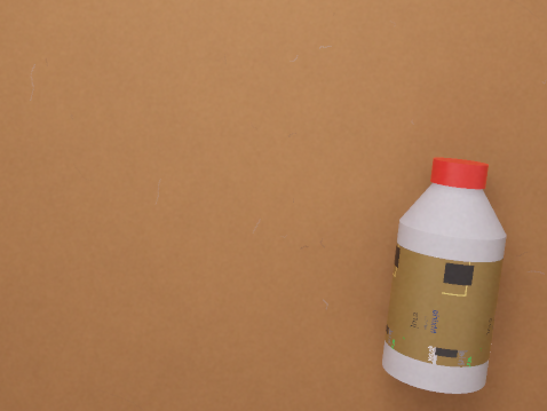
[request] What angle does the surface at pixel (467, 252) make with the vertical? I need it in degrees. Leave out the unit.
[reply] 86
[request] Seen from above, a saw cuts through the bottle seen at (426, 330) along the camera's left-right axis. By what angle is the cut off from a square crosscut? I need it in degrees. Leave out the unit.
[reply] 2
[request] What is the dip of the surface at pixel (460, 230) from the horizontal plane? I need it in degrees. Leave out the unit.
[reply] 34
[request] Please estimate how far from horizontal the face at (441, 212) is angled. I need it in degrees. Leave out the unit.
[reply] 46
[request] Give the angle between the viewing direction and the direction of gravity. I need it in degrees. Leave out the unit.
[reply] 10
